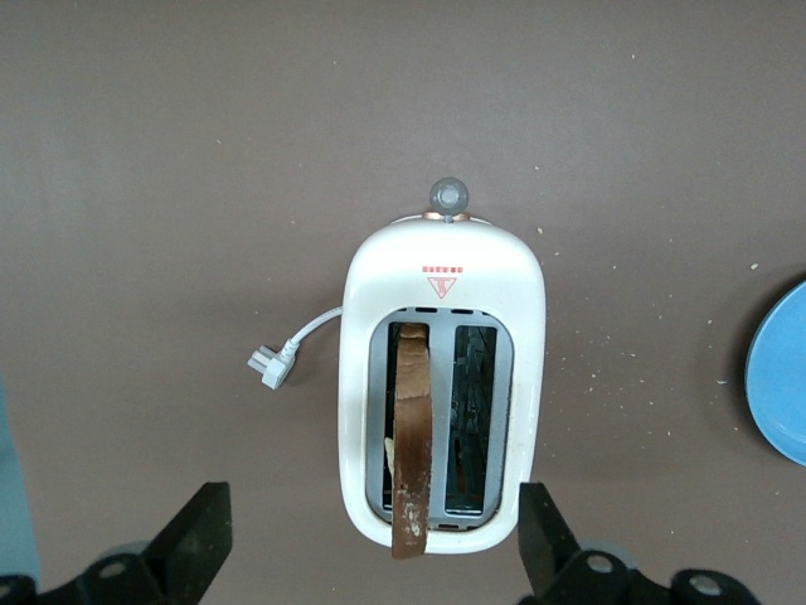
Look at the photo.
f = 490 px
[request] How much does the wrist need to advance for the fingertips to be even with the blue plate located at <776, 359>? Answer in a sentence.
[reply] For the fingertips to be even with the blue plate located at <776, 359>, the arm must advance 27.8 cm.
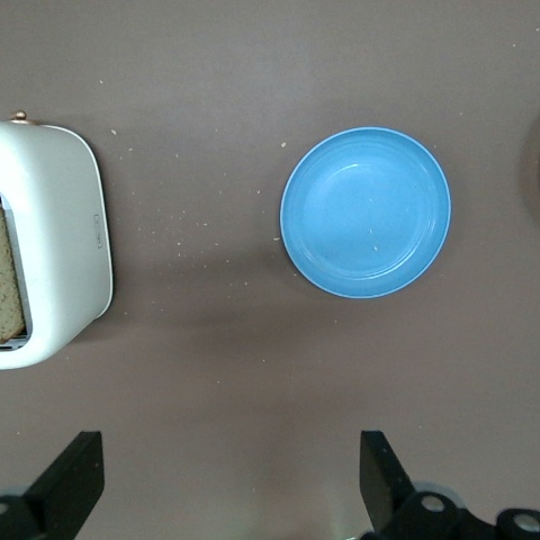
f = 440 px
[request] How much does the wrist need to advance for the fingertips to be even with the toaster? Answer in a sentence.
[reply] For the fingertips to be even with the toaster, the arm must advance 20.8 cm.
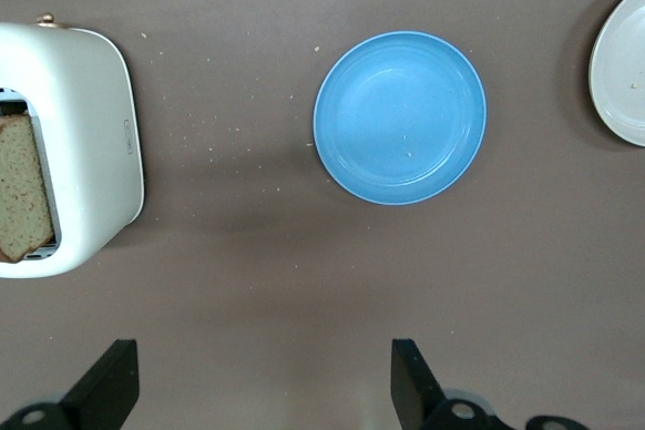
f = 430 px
[request] How much does the wrist need to advance for the fingertips to be even with the blue plate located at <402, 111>? Answer in a sentence.
[reply] For the fingertips to be even with the blue plate, the arm must advance 35.3 cm.
